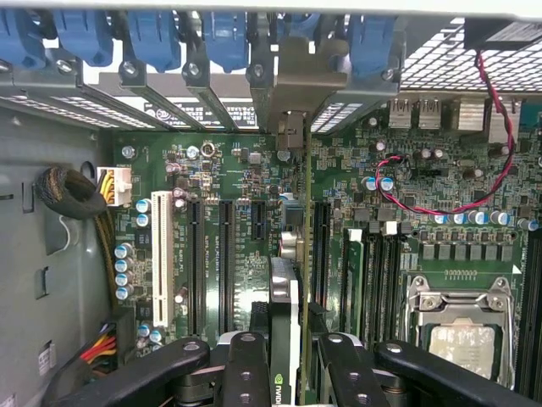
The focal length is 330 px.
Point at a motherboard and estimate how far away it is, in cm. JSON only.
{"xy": [434, 281], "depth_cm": 22.2}
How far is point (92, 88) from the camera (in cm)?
11.2
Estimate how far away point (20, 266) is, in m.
0.148
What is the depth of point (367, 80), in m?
0.104
